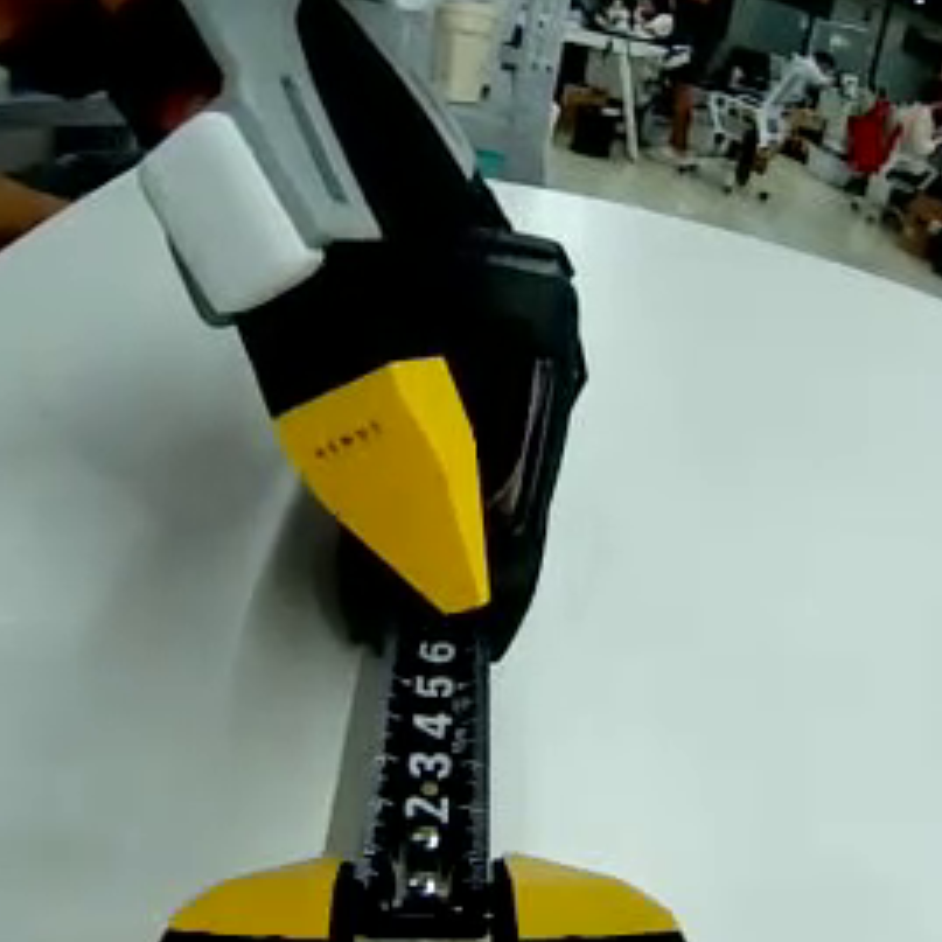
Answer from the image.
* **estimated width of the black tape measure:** 0.020 meters
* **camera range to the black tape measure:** 0.117 meters
